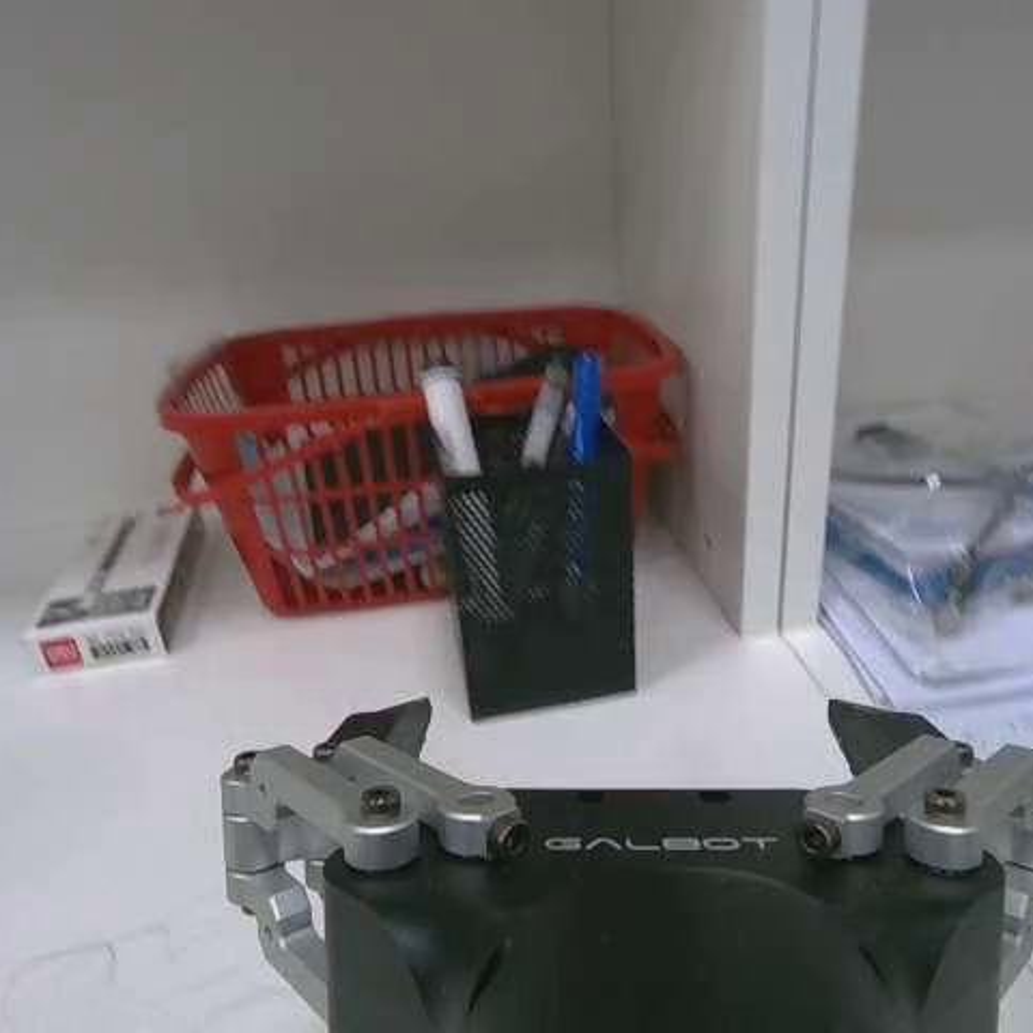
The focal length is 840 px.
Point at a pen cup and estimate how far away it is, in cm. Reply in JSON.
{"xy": [541, 586], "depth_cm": 32.6}
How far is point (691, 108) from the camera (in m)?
0.370
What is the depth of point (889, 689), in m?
0.341
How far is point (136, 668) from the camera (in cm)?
39.2
